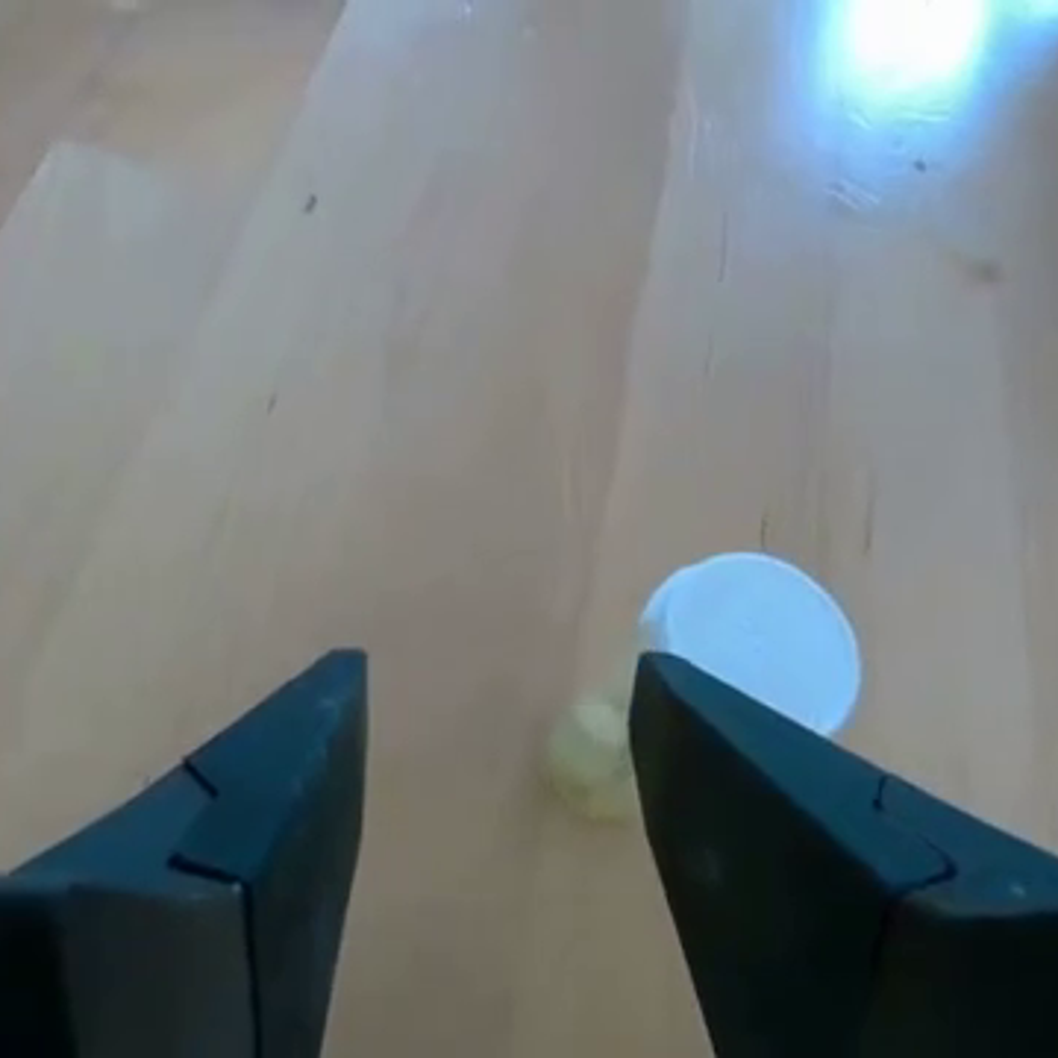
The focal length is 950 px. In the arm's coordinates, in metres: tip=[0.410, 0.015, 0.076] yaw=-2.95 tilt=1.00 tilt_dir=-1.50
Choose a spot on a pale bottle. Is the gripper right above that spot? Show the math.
Pale bottle: at (756, 648)
Where the gripper would land: (406, 879)
Offset right in the image ≈ 0.035 m
Offset up in the image ≈ 0.011 m
Image right, in the arm's axes = (cos(yaw), sin(yaw)) = (cos(-2.95), sin(-2.95)) = (-0.982, -0.190)
Image up, in the arm's axes = (-sin(yaw), cos(yaw)) = (0.190, -0.982)
Move = offset right · image right + offset up · image up = 0.035 · (-0.982, -0.190) + 0.011 · (0.190, -0.982) = (-0.032, -0.017) m
Goal = tip + move = (0.410, 0.015) + (-0.032, -0.017) = (0.378, -0.002) m
Length of the move = √((-0.032)² + (-0.017)²) = 0.036 m
Lined up (within 0.02 m)? 0.036 ≥ 0.02, so no
